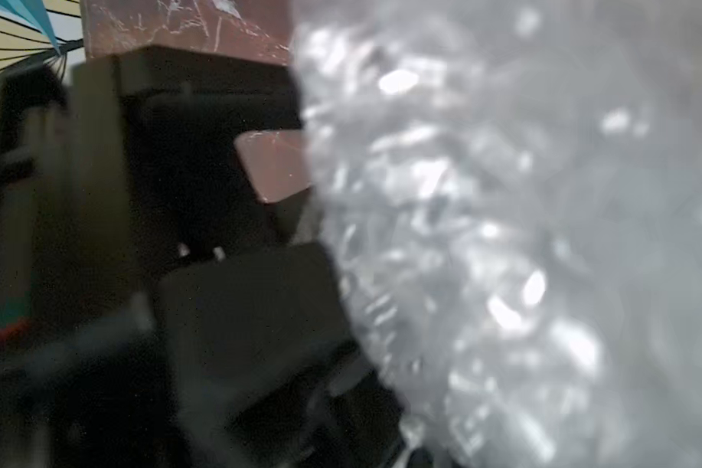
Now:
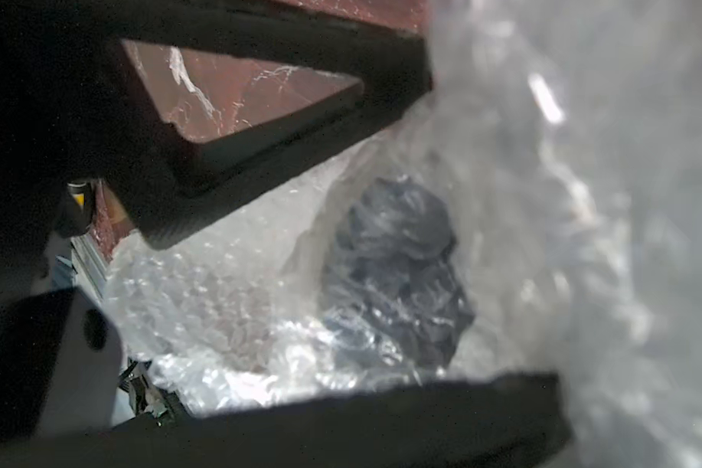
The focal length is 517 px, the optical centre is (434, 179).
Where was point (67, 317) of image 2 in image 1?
moved
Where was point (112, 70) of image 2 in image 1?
moved
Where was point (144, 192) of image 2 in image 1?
moved
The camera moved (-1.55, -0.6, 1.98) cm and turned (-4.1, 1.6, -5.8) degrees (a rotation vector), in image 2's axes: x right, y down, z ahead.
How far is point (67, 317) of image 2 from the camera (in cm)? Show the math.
Same point in image 1: it moved, so can't triangulate
Estimated depth: about 9.1 cm
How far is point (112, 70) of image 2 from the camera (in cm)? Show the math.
Same point in image 1: it moved, so can't triangulate
Estimated depth: about 9.6 cm
